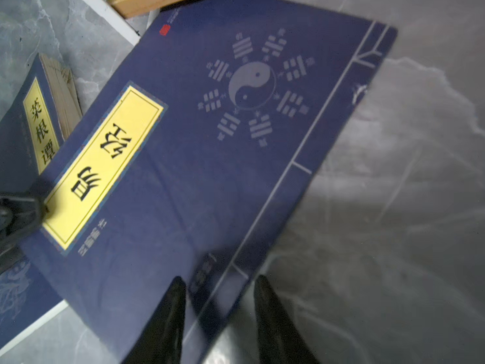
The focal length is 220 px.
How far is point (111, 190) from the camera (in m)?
0.12
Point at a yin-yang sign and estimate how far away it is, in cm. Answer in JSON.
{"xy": [262, 93], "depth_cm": 10.9}
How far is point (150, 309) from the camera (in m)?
0.10
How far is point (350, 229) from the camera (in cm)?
8.9
